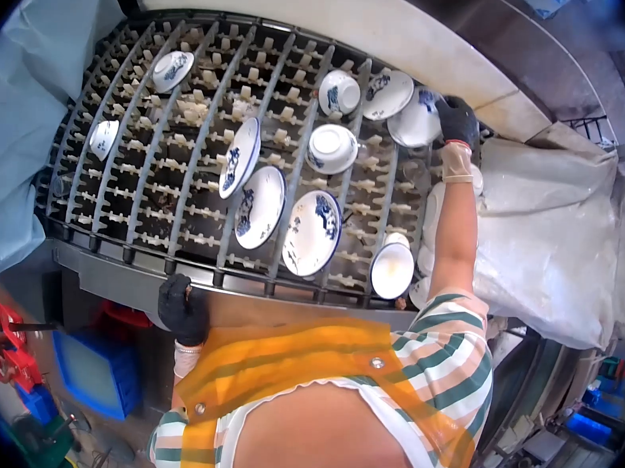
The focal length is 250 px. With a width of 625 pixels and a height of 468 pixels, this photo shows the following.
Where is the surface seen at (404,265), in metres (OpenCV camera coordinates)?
(0.189, 0.065, 0.476)

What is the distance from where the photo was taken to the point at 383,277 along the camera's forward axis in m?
0.462

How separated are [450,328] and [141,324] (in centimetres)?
126.7

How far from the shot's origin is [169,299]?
0.327m

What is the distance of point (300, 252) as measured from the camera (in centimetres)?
45.2

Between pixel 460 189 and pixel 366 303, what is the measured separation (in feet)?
0.969

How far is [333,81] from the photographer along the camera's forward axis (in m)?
0.441

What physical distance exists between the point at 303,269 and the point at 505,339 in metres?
2.250

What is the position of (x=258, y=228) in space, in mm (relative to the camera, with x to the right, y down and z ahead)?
(-95, -10, 421)

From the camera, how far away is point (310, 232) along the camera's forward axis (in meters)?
0.451

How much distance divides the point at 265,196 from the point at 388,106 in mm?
339

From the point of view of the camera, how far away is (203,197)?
2.717ft

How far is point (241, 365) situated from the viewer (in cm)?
22.9

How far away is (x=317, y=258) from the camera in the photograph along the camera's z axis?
413 millimetres

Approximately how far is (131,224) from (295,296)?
1.218 ft

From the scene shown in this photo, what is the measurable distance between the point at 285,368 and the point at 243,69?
593 mm

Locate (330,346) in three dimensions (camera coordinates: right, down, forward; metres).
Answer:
(0.019, 0.123, 0.248)

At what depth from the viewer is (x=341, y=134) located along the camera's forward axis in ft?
1.488
